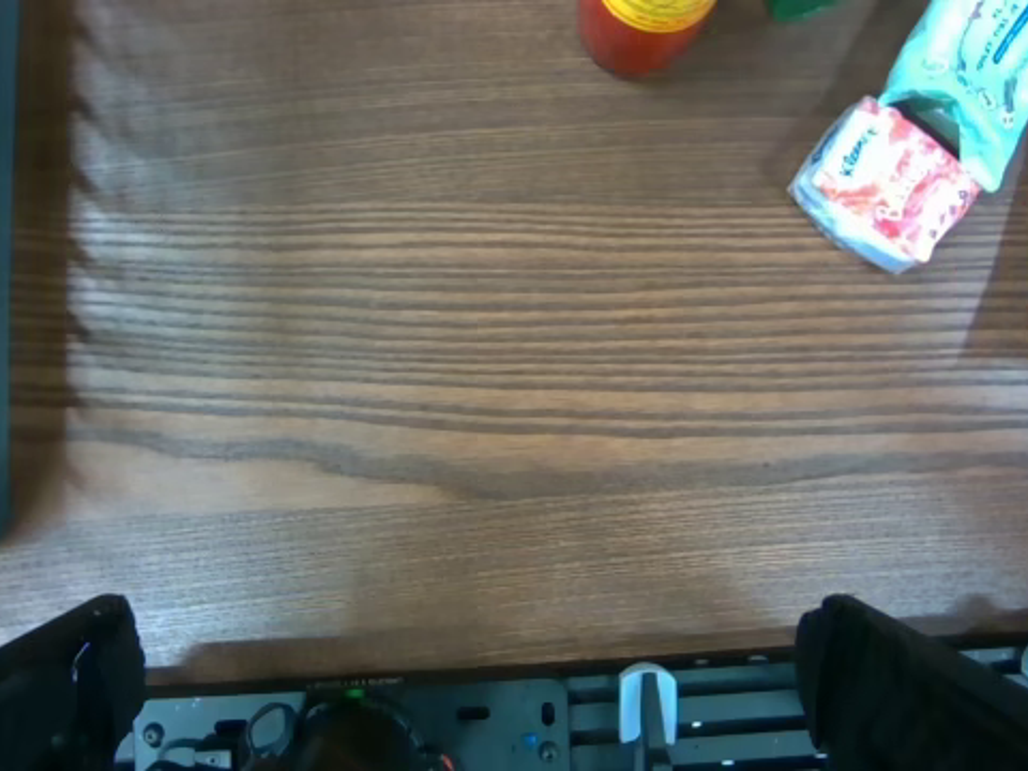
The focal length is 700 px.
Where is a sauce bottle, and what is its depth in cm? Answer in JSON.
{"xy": [637, 31], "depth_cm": 30.4}
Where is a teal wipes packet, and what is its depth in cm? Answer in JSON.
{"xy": [984, 50], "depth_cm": 33.3}
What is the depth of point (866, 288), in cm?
35.8
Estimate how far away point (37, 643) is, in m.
0.076
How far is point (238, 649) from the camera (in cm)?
34.5
